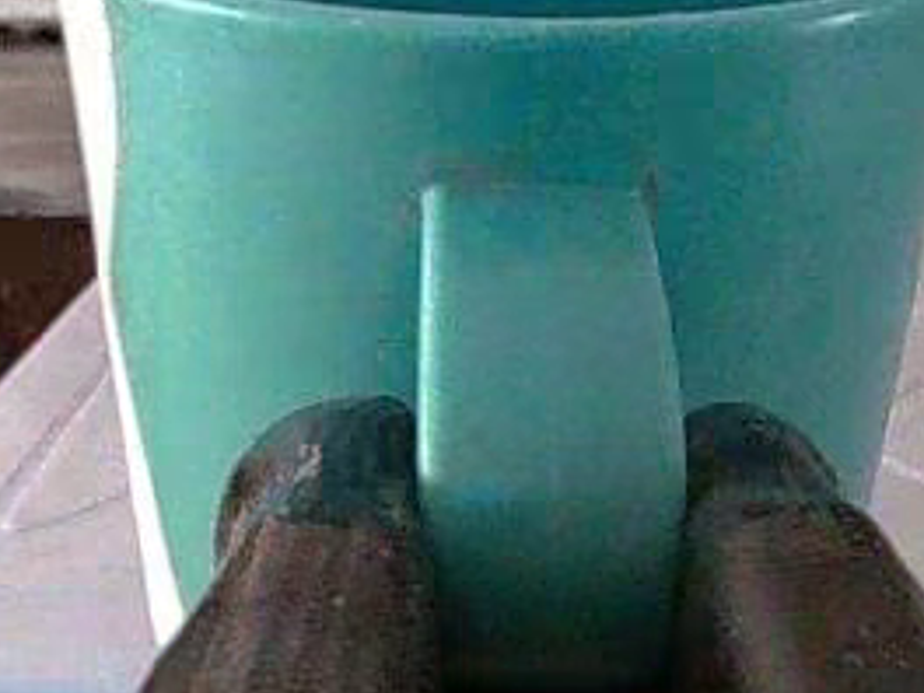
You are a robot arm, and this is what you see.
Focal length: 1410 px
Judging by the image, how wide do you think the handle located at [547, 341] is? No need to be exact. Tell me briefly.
Close to 15 millimetres.
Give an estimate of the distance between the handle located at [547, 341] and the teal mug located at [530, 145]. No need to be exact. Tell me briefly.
~18 millimetres
